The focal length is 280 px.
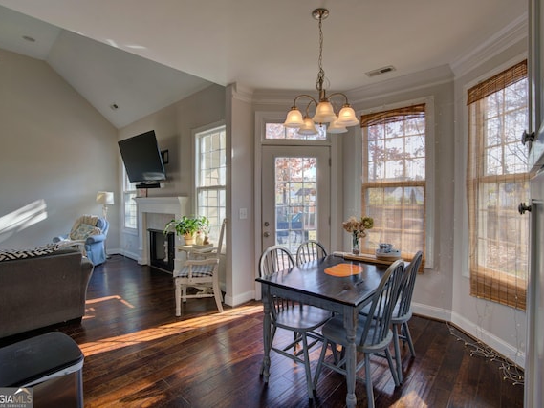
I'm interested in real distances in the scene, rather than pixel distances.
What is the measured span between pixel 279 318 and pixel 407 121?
8.31ft

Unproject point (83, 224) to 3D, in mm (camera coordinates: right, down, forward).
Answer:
(-3841, 409, 5807)

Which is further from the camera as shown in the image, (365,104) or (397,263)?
(365,104)

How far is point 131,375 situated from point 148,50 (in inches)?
110

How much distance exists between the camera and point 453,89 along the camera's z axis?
285cm

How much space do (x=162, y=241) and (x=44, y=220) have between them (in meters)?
2.62

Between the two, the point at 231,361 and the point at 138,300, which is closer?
the point at 231,361

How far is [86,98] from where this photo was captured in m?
6.21

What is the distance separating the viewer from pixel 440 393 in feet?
6.16

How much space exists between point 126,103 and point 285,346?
540cm

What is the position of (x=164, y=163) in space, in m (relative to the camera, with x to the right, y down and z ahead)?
(-1.96, -0.74, 5.19)

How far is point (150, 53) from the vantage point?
2742 mm

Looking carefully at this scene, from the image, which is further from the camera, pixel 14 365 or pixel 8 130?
pixel 8 130

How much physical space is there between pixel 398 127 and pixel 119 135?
6.07 meters

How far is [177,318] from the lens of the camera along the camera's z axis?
124 inches

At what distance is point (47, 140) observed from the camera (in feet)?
19.2

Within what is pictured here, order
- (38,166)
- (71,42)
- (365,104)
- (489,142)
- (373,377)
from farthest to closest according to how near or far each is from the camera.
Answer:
(38,166)
(71,42)
(365,104)
(489,142)
(373,377)

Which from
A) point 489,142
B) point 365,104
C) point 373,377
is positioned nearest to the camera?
point 373,377

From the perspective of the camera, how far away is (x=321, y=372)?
2123mm

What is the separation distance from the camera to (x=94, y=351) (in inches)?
98.3

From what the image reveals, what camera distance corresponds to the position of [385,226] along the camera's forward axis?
3.29 m

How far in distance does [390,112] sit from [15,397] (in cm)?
368

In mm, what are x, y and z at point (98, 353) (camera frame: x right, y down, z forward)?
(-1499, 1293, 2464)
